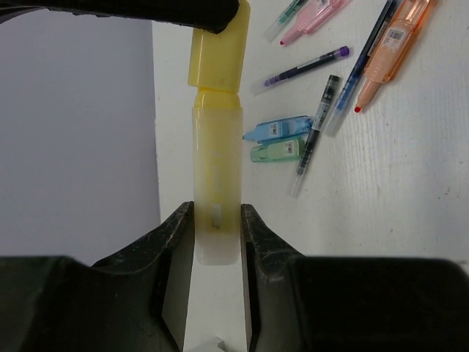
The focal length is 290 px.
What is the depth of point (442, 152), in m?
0.227
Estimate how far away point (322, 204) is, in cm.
31.7
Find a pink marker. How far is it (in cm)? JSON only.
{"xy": [315, 15], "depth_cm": 30.2}
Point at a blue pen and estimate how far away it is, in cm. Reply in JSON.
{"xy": [335, 120], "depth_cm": 29.4}
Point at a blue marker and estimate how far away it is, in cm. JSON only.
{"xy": [267, 132], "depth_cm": 36.2}
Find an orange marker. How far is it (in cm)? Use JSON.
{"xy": [411, 17], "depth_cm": 23.2}
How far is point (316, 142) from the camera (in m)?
0.320
